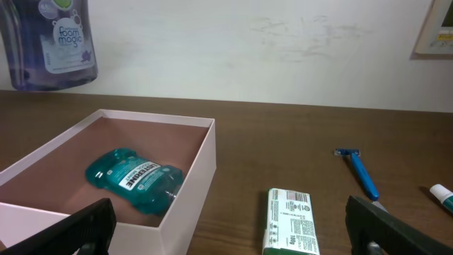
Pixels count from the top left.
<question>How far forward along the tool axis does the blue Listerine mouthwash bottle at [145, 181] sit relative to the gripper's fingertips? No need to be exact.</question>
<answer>17 centimetres ahead.</answer>
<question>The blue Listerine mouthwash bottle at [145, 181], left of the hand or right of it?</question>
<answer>Confirmed: left.</answer>
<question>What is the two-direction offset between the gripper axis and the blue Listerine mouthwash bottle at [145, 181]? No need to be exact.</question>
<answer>Move the gripper 11 centimetres left and 12 centimetres down.</answer>
